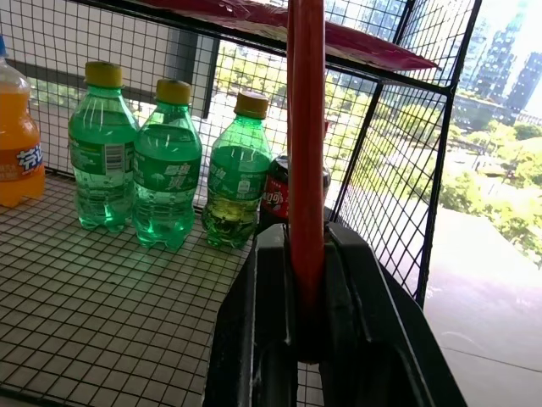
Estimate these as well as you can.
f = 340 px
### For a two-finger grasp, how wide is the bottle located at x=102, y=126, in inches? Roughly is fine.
2in.

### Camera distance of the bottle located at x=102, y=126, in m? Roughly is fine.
0.30m.

